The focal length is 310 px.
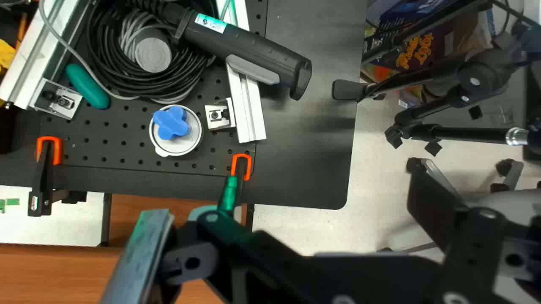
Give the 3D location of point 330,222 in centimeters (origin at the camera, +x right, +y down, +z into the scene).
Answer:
(25.4, 30.1, 134.6)

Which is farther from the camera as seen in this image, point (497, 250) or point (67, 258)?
point (67, 258)

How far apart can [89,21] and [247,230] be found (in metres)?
0.44

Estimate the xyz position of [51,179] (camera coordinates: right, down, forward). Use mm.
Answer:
(-302, 35, 425)

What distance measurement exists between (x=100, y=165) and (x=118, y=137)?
0.05 metres

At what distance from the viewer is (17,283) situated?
40.3 centimetres

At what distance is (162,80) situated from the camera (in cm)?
44.2

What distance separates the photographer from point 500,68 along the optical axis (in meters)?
0.29

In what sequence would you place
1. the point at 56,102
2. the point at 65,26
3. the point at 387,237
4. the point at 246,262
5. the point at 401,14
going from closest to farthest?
the point at 246,262
the point at 65,26
the point at 56,102
the point at 401,14
the point at 387,237

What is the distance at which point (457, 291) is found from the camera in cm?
7.1

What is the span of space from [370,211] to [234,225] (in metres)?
1.36

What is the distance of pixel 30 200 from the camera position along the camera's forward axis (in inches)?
15.90

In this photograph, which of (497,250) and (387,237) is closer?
(497,250)

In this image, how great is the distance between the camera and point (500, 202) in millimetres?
864

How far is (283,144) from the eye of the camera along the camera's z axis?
501 mm

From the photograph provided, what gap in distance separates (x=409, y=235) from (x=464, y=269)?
1468mm

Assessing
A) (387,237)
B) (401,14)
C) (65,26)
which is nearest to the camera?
(65,26)

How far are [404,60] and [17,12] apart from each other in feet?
3.26

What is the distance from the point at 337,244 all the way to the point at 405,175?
43.3cm

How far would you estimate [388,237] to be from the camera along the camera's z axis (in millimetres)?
1381

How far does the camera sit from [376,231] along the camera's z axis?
1.37 meters

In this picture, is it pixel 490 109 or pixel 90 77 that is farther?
pixel 490 109

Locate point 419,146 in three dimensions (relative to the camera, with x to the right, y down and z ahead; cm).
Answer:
(66.2, -3.2, 139.3)
